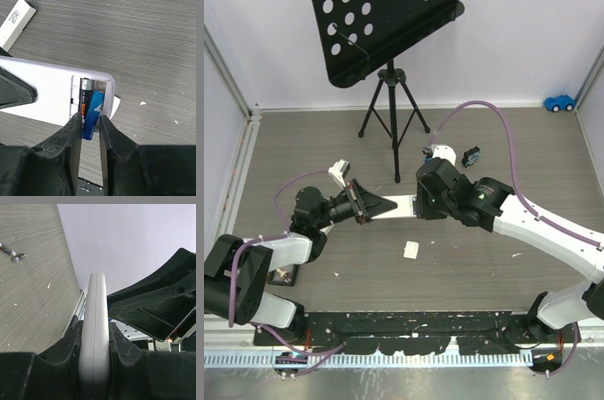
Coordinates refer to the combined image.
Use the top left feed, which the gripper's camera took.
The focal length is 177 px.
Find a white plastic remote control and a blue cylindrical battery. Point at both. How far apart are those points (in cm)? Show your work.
White plastic remote control: pixel (42, 94), depth ≈ 15.4 cm
Blue cylindrical battery: pixel (92, 114), depth ≈ 14.5 cm
Difference across the image ≈ 4.7 cm
Depth difference = 15.4 − 14.5 = 0.9 cm
Total distance = √(difference across the image² + depth difference²) = √(4.7² + 0.9²) = 4.8 cm
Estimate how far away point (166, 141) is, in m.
0.314
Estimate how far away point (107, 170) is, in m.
0.083
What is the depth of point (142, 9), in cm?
29.6
